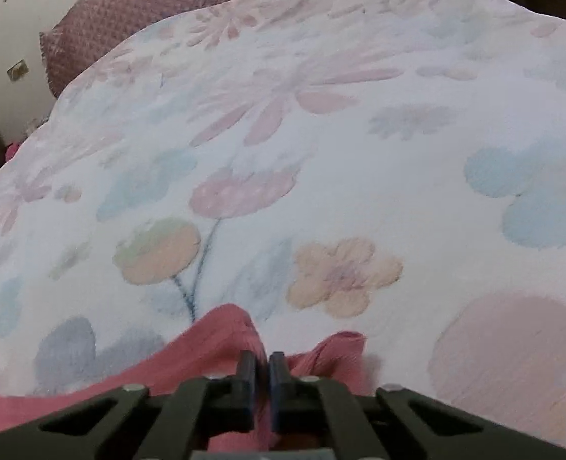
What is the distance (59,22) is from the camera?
5.276 ft

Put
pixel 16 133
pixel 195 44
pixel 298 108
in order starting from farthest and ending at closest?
pixel 16 133, pixel 195 44, pixel 298 108

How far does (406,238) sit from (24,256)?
0.469m

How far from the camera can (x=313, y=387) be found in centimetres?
9.3

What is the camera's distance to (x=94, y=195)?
485 millimetres

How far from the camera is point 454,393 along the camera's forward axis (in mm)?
155

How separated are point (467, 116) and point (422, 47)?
0.265 metres

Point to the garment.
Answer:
[217,335]

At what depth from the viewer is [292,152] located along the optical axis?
14.93 inches

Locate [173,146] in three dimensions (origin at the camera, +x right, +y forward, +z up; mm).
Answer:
(-154, 514, 121)

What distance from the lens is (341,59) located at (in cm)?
57.4

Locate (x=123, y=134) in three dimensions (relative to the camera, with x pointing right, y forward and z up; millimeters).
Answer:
(-305, 672, 191)

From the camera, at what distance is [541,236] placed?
0.204m

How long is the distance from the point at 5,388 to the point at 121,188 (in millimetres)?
294

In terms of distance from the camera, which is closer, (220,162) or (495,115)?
(495,115)

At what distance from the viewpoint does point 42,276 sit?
0.367 m

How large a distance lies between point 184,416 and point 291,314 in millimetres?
156

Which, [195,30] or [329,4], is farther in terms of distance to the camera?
[195,30]
